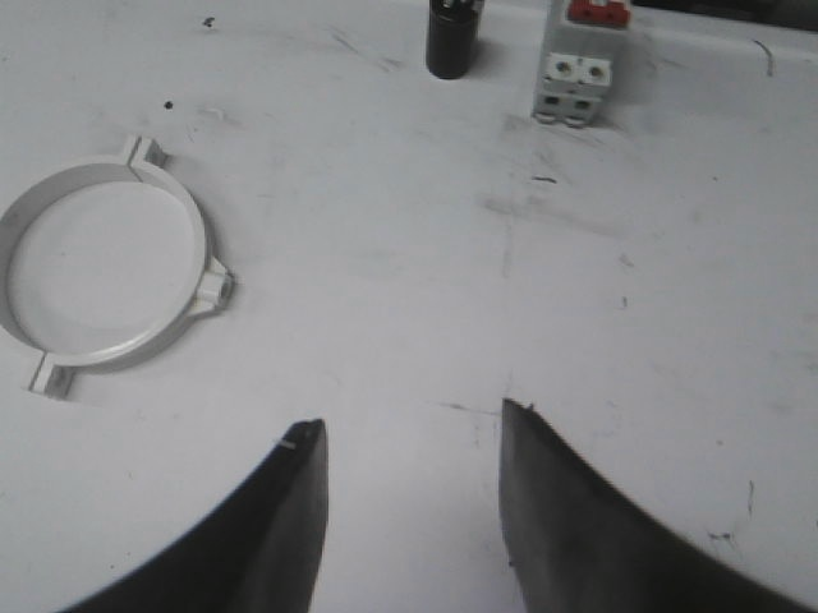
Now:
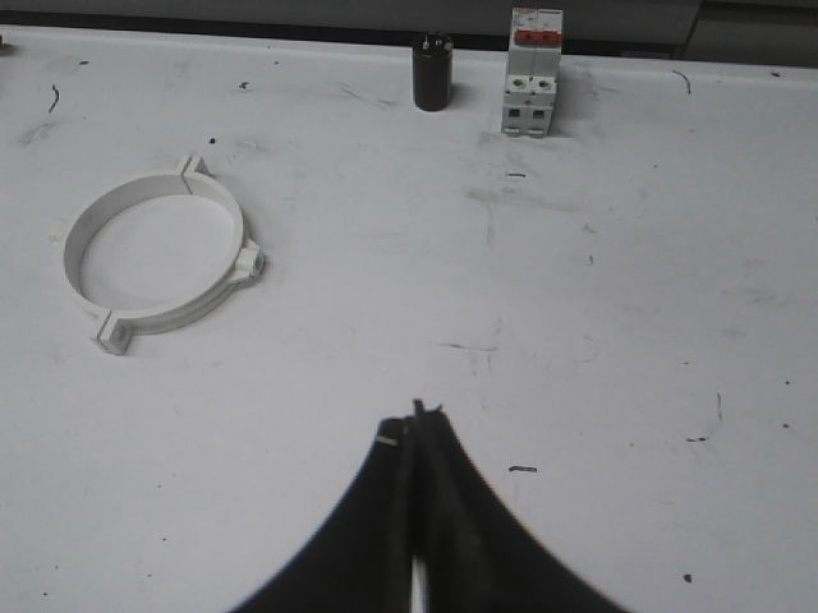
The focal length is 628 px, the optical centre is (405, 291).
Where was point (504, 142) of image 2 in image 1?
[533, 130]
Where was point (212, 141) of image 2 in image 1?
[168, 105]
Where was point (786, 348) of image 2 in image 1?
out of view
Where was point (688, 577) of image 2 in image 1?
out of view
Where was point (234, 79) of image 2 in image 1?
[196, 12]
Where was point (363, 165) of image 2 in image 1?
[357, 152]
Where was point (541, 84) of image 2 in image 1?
[592, 72]
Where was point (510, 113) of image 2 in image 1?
[547, 100]
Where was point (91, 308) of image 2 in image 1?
[20, 346]
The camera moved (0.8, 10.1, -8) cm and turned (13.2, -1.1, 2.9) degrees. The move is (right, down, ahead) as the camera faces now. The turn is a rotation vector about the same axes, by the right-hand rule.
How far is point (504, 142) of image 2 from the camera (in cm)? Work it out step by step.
In image 1: (533, 130)
Lens distortion: small
Corrected for the turn = (533, 130) rotated by (-13.2, 1.1, -2.9) degrees = (537, 271)
Parallax in y = 271 − 142 = 129 px
Pixels from centre = 271 − 291 = -20 px
Depth = (focal length × move down − pixels from centre × move ahead) ÷ parallax = (628 × 10.1 − (-20) × (-8)) ÷ 129 = (6342.8 − 160) ÷ 129 = 6182.8 ÷ 129 = 47.9 cm
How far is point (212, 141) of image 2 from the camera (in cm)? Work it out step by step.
In image 1: (168, 105)
Lens distortion: small
Corrected for the turn = (168, 105) rotated by (-13.2, 1.1, -2.9) degrees = (185, 267)
Parallax in y = 267 − 141 = 126 px
Pixels from centre = 267 − 291 = -24 px
Depth = (focal length × move down − pixels from centre × move ahead) ÷ parallax = (628 × 10.1 − (-24) × (-8)) ÷ 126 = (6342.8 − 192) ÷ 126 = 6150.8 ÷ 126 = 48.8 cm
